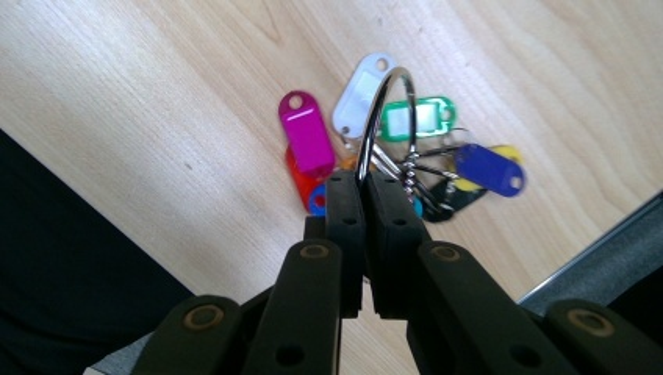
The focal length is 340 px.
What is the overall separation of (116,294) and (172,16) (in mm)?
215

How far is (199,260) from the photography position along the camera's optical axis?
19.9 cm

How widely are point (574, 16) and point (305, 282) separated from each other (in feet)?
0.725

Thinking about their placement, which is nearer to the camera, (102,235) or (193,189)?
(193,189)

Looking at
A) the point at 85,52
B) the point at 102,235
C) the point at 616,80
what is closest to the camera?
the point at 85,52

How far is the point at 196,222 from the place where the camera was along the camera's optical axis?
0.193 meters

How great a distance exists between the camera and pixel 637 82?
20.4cm

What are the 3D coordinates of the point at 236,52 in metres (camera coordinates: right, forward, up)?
(-0.048, 0.173, 0.069)

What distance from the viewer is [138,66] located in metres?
0.169

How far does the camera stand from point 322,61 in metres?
0.180

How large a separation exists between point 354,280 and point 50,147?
0.594ft

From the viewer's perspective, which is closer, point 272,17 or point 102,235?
point 272,17

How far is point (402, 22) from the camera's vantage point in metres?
0.179

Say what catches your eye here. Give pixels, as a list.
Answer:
- large metal ring [388,94]

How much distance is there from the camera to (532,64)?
0.194m

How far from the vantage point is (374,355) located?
0.759 feet

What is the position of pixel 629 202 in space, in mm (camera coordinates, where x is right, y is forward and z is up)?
(199, 224, -10)

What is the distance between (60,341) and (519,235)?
1.162ft
